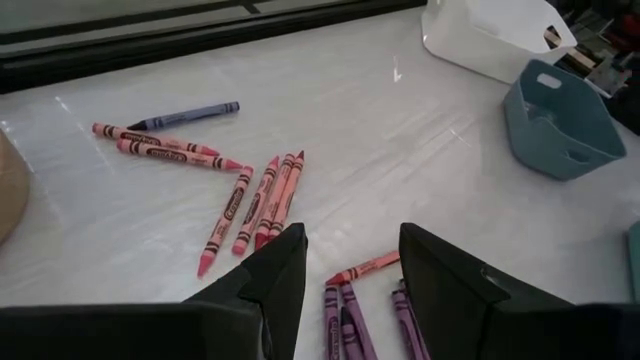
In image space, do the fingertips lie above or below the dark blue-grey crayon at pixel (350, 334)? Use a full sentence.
In the image, the fingertips are above the dark blue-grey crayon at pixel (350, 334).
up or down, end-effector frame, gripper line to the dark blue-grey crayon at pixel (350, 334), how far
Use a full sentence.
On the wrist cam picture, the dark blue-grey crayon at pixel (350, 334) is away from where the fingers aim, vertically, by 4.0 in down.
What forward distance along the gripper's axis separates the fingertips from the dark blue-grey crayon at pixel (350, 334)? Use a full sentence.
The remaining forward travel before the fingers are even with the dark blue-grey crayon at pixel (350, 334) is 2.4 in.
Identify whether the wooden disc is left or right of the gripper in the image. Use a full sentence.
To center on the wooden disc, the arm must translate left.
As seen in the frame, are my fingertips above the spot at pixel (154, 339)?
Yes.
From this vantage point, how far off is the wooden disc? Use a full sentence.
The camera sees the wooden disc at a depth of 7.3 in.
